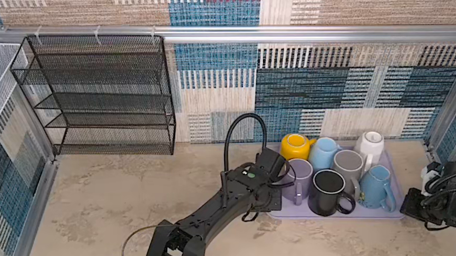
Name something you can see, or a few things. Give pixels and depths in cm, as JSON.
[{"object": "grey ceramic mug", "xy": [350, 163], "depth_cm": 103.0}]
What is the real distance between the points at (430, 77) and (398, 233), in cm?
44.5
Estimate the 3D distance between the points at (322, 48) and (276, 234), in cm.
49.4
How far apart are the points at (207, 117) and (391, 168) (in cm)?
55.7
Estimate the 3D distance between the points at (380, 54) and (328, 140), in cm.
25.8
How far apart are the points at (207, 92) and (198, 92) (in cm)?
2.5
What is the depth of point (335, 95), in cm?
114.9
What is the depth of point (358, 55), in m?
1.048
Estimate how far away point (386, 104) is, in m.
1.172
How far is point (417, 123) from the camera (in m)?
1.227
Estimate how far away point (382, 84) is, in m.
1.125
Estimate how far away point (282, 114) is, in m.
1.193
